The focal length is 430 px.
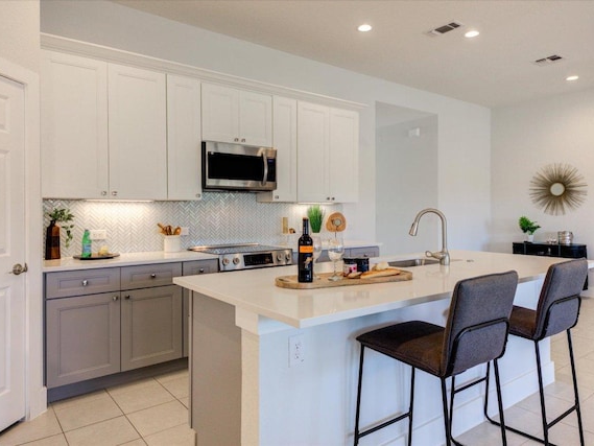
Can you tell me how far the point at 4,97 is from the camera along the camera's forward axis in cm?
245

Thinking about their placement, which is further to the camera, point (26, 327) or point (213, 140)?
point (213, 140)

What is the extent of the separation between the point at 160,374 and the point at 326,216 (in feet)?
8.36

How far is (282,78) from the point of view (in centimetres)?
468

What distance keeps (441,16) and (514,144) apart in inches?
154

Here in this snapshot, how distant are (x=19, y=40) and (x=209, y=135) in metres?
1.53

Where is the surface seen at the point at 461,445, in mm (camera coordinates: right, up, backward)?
(892, -1203, -2316)

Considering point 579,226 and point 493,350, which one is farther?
point 579,226

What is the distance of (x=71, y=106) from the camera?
3.06m

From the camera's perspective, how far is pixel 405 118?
675 cm

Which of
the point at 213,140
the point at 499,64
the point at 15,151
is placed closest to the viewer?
the point at 15,151

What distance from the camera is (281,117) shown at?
4249mm

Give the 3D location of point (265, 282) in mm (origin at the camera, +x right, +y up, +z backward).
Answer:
(-153, -291, -2087)

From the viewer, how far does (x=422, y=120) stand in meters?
6.73

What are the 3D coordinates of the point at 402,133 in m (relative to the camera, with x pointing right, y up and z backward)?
(1.75, 1.49, -7.12)

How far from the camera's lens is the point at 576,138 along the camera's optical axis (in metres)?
6.28

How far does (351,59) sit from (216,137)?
6.72ft

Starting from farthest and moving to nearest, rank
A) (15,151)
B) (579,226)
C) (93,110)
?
(579,226), (93,110), (15,151)

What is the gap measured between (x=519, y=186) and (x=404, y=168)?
6.08 ft

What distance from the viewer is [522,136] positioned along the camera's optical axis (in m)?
6.89

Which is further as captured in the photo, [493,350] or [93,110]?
[93,110]

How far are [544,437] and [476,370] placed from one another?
491mm

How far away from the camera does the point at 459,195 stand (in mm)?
6815
